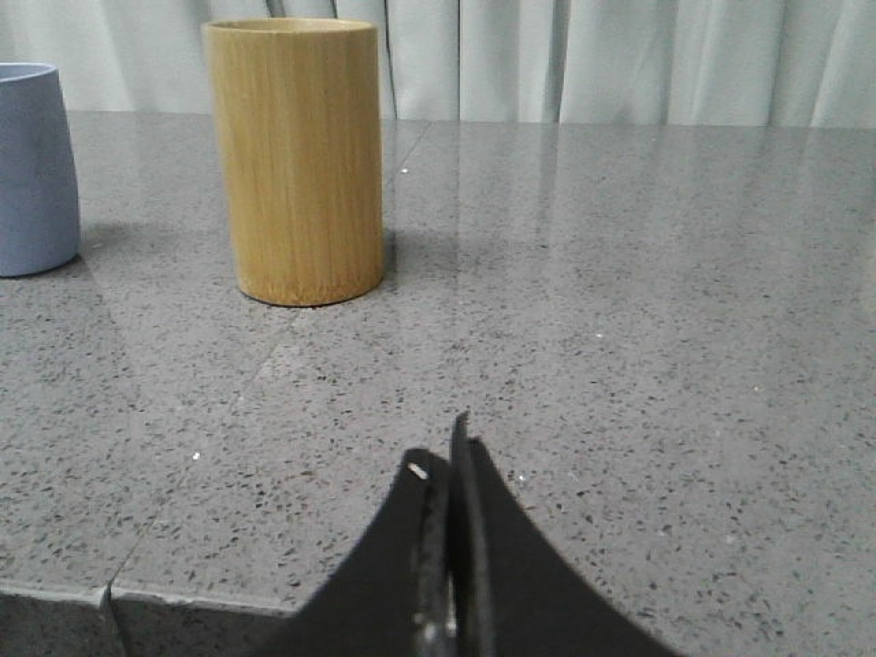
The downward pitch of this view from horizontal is 29 degrees.
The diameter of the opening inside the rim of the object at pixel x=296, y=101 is 7.6 centimetres.
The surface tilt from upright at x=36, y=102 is 5 degrees.
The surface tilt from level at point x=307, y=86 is 89 degrees.
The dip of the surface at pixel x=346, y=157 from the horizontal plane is 90 degrees.
